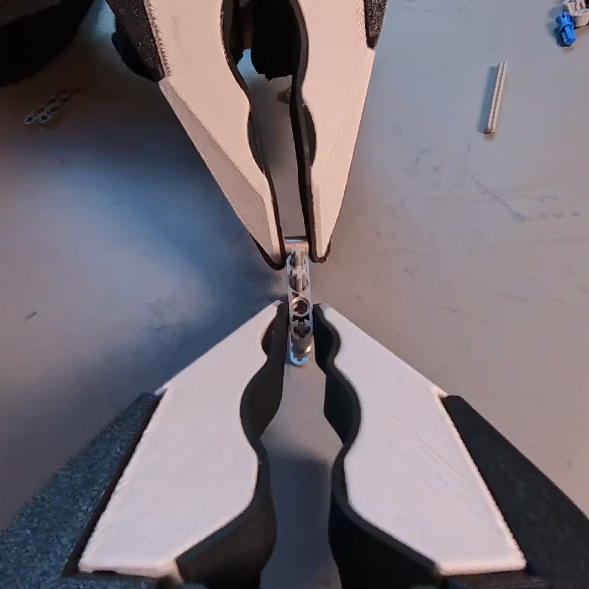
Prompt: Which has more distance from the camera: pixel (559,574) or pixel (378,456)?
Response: Pixel (378,456)

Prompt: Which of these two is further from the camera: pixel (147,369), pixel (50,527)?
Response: Pixel (147,369)

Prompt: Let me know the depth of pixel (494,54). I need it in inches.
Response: 9.0 inches

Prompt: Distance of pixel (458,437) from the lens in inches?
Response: 3.2 inches

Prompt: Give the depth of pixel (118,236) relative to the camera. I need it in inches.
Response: 8.8 inches

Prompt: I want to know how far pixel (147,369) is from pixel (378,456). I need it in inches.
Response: 5.3 inches

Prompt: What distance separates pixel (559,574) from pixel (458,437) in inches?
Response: 1.1 inches

